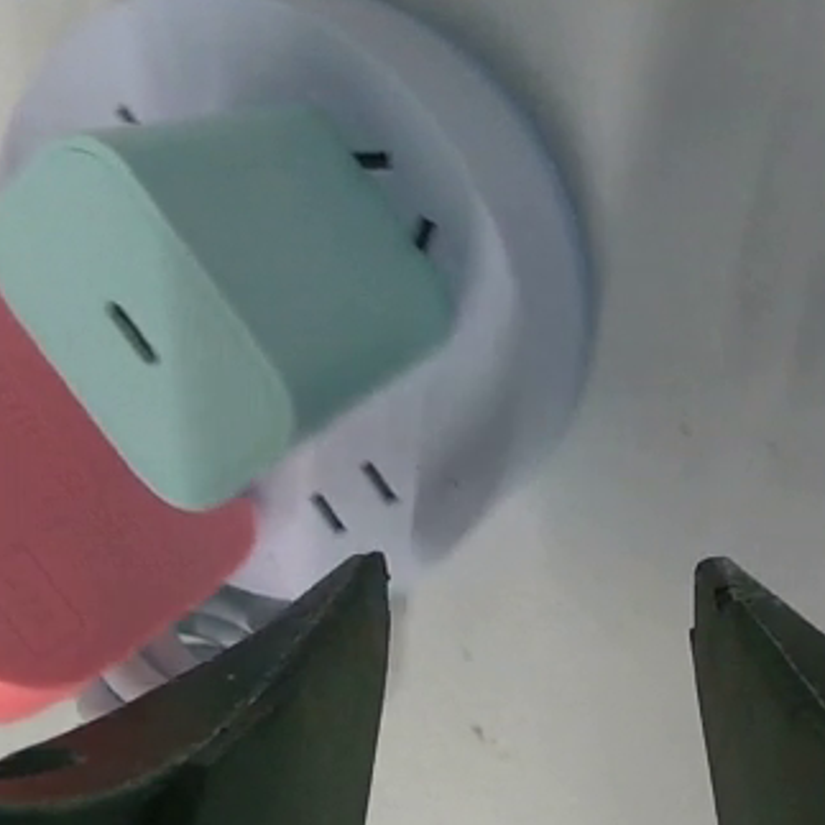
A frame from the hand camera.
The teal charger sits 0.107 m from the camera.
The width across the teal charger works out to 0.046 m.
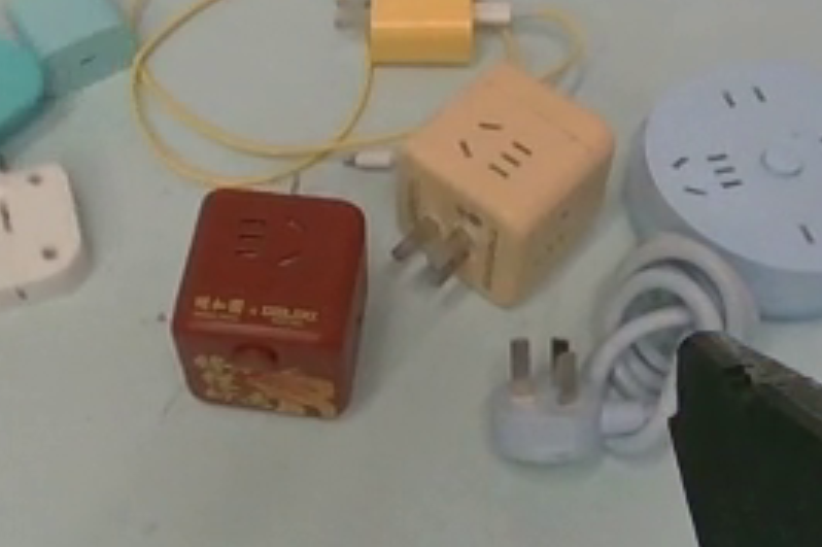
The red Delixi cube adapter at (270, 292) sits 0.386 m from the camera.
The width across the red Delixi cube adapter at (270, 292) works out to 0.059 m.
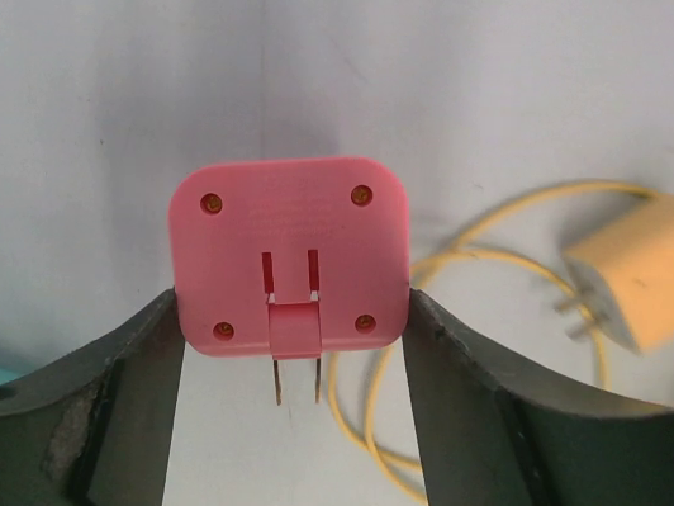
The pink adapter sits 0.131 m from the camera.
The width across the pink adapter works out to 0.063 m.
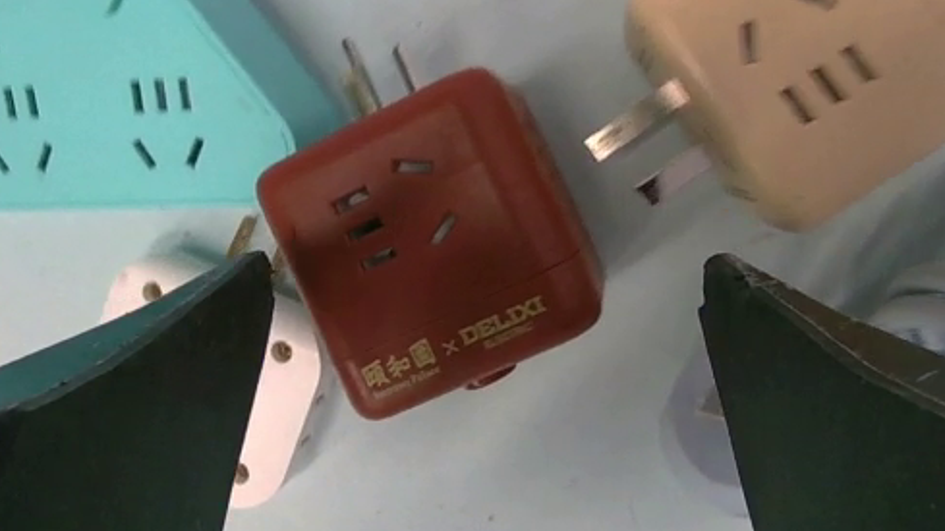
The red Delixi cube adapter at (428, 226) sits 0.147 m from the camera.
